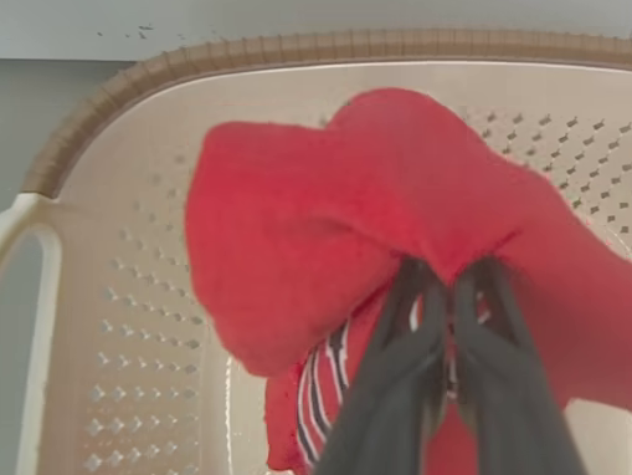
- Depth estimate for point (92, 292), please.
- Point (92, 292) is at a depth of 27.4 centimetres.
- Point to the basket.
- (416, 46)
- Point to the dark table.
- This photo doesn't show any dark table.
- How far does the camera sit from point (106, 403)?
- Seen from the camera, point (106, 403) lies at a depth of 27.8 centimetres.
